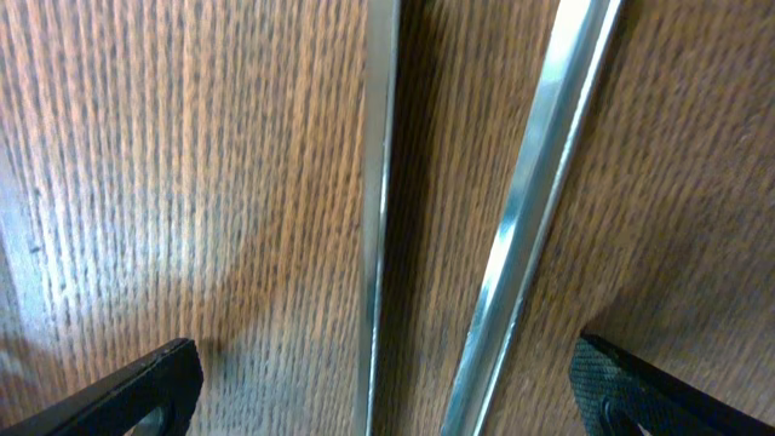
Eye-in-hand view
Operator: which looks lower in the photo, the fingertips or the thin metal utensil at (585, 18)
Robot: The fingertips
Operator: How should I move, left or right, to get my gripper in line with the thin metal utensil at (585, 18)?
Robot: Right
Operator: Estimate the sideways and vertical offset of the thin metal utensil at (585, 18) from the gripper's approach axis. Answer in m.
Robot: Right 0.036 m, up 0.074 m
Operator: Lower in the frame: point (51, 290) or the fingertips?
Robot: The fingertips
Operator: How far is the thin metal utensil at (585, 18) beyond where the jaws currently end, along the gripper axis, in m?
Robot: 0.008 m
